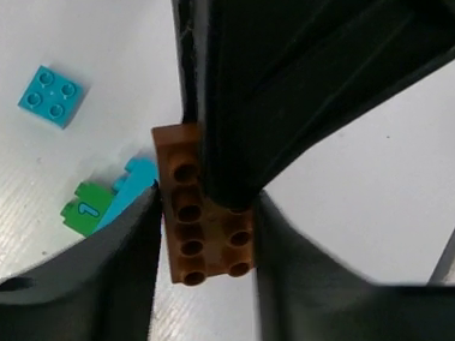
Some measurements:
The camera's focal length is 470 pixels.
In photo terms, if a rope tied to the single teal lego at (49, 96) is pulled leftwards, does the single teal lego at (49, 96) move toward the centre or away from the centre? away from the centre
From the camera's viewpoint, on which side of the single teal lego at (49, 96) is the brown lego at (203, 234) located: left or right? right
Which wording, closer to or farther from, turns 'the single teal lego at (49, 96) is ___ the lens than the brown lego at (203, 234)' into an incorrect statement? closer to
